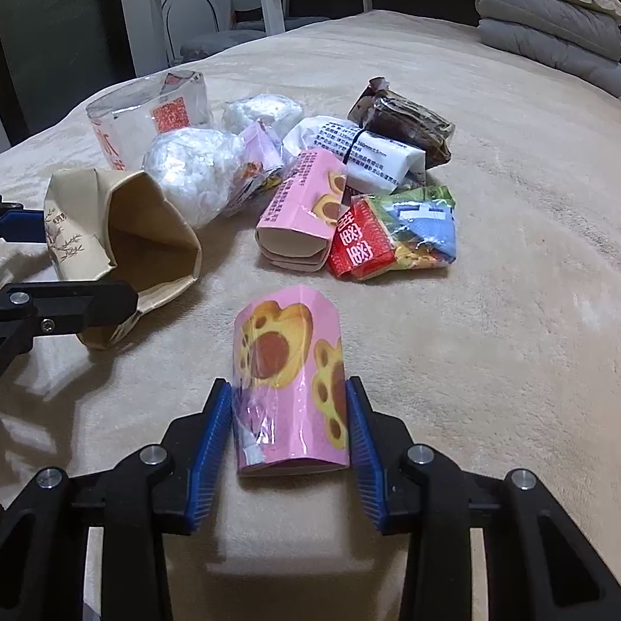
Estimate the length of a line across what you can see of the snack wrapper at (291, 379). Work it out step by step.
Physical size ≈ 3.7 cm
Edge pixels: (232, 383), (345, 376)
Apparent size = √((345 - 232)² + (383 - 376)²) = 113 px
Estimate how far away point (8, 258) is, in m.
0.19
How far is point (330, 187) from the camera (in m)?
0.16
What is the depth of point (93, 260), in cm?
12.4
